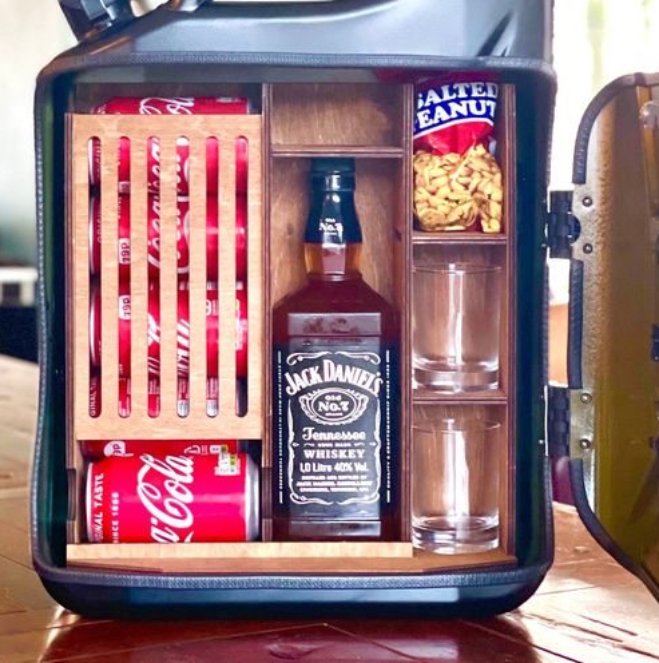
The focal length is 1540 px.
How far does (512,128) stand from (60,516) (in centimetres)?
31

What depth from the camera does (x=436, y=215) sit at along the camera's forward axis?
2.64 ft

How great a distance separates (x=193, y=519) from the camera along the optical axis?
0.80 meters

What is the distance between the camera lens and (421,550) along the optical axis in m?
0.82

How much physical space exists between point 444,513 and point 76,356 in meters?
0.21

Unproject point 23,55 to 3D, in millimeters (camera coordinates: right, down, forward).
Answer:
(-905, -816, 4537)

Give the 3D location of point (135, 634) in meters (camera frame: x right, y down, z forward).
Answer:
(-0.10, 0.15, 0.77)

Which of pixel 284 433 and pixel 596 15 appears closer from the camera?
pixel 284 433

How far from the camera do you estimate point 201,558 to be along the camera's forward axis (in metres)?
0.80

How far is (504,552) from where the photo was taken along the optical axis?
82 centimetres

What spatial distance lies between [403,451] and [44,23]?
3.85m

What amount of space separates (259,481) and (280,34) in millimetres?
234

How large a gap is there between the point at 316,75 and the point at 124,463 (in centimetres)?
22

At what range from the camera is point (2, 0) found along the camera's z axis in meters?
4.64

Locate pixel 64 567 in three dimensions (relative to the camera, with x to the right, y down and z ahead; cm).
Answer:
(-13, 12, 79)

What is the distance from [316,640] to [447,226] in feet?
0.73

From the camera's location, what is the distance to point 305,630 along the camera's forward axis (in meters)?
0.78

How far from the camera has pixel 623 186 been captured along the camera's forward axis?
2.66 feet

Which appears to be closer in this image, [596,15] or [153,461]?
[153,461]

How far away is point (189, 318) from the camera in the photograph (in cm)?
81
